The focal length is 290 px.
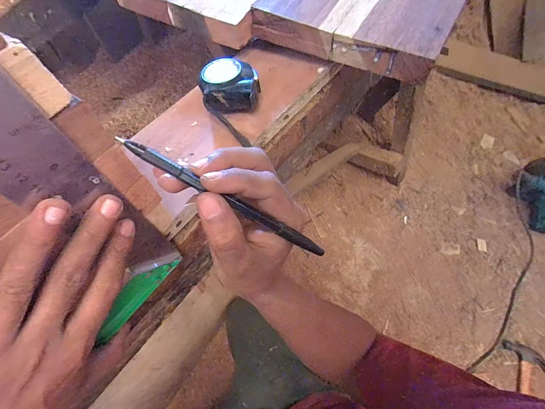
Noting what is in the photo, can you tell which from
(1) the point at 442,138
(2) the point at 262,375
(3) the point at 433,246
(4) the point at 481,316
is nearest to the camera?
(2) the point at 262,375

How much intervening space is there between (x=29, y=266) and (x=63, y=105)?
0.282ft

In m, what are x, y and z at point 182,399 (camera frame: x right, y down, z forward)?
(-0.245, 0.529, 0.793)

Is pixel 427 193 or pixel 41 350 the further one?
pixel 427 193

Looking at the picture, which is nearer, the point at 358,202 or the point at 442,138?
the point at 358,202

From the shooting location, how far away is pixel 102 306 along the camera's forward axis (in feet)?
0.620

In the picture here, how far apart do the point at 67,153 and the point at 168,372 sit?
689mm

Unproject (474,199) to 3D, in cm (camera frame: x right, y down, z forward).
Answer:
(72.8, -1.8, 105.2)

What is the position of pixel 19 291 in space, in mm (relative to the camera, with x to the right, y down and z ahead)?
(-133, 46, 153)

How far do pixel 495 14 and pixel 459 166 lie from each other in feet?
2.589

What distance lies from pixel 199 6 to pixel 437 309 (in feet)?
3.140

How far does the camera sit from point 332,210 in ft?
3.488

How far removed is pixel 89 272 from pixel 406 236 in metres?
1.004

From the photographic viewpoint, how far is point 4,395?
0.506 ft

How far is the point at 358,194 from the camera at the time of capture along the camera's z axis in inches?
42.40

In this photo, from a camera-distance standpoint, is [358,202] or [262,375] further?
[358,202]

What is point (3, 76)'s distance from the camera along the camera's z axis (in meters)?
0.122

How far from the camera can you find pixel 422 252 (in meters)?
0.973

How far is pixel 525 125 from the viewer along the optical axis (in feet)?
4.013

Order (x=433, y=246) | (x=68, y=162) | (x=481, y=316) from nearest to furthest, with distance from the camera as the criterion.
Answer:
(x=68, y=162)
(x=481, y=316)
(x=433, y=246)

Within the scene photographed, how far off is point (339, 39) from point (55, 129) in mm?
288

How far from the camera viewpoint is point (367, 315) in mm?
877

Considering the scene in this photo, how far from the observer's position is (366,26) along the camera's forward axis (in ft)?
1.043
